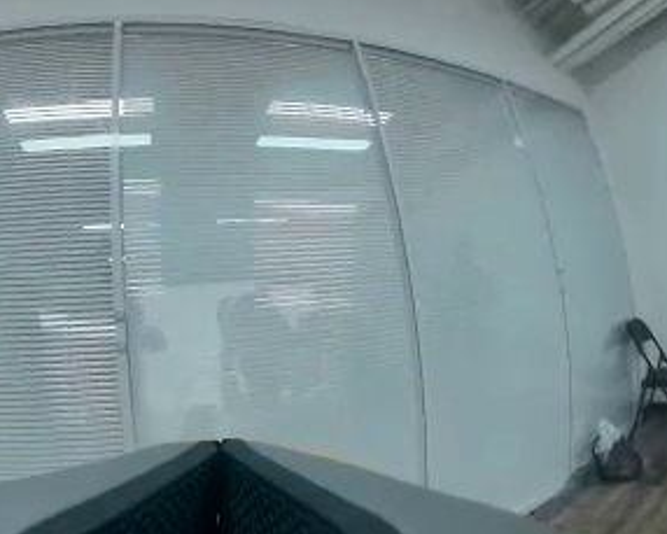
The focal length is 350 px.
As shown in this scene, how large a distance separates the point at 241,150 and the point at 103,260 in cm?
64.0

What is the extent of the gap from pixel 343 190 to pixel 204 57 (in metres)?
0.790

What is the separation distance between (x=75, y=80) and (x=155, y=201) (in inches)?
23.82

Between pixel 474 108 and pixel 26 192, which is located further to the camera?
pixel 474 108

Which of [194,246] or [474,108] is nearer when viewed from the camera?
[194,246]

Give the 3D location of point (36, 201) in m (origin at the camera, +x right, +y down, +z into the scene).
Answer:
(-0.949, -0.226, 0.862)

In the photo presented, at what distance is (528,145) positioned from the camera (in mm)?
2050

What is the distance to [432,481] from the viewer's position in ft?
4.447

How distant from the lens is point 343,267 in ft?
4.378

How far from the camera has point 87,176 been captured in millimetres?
958

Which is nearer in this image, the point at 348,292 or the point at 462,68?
the point at 348,292

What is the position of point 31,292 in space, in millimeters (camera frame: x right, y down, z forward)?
(-915, 82, 815)

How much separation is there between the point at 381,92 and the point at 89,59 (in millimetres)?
1269

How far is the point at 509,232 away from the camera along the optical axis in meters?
1.792

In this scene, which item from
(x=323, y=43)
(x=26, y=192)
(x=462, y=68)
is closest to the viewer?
(x=26, y=192)

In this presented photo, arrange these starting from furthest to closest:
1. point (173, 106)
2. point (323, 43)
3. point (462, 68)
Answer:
point (462, 68), point (323, 43), point (173, 106)

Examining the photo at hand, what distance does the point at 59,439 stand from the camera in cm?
78.1

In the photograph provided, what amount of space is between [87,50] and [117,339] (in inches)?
45.14

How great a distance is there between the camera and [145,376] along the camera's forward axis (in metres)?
0.953

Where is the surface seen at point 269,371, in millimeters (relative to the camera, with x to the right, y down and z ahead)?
(-204, 355, 1146)

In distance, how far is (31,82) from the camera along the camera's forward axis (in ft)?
2.946

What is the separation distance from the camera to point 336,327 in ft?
4.206

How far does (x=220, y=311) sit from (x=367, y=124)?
3.308 feet
